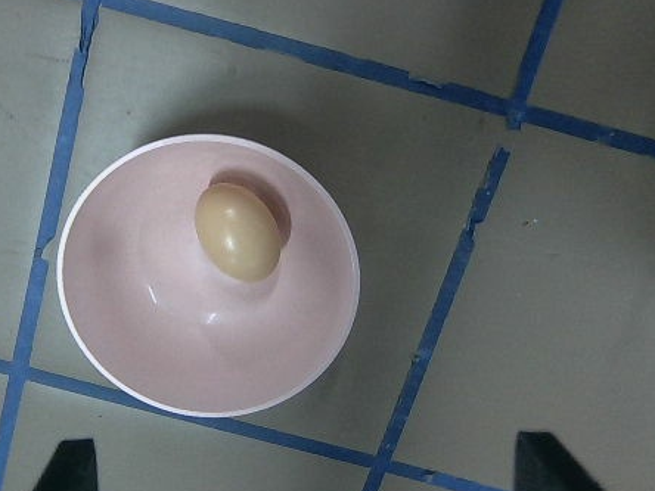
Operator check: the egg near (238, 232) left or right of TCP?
left
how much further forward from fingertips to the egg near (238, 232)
207 mm
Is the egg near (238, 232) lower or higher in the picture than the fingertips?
higher
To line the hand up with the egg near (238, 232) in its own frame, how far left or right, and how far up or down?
left 19 mm, up 22 mm
